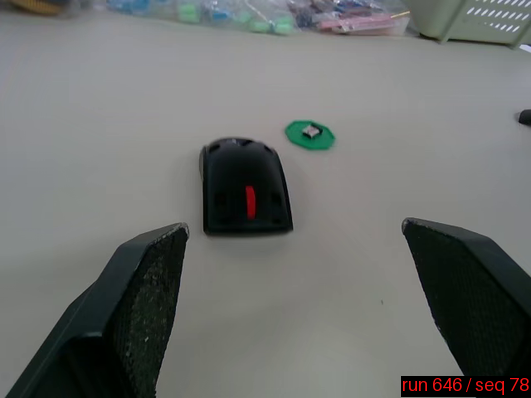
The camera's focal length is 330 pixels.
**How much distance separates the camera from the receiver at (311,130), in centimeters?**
29.9

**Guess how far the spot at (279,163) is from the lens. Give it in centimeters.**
24.1

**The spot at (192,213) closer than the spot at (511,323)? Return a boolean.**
false

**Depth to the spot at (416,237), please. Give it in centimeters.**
9.7

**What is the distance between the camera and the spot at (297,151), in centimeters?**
27.7

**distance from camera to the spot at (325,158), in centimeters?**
27.7

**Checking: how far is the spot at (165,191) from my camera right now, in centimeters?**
21.8

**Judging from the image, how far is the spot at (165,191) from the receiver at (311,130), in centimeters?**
14.8

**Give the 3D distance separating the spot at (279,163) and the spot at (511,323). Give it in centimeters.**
19.2

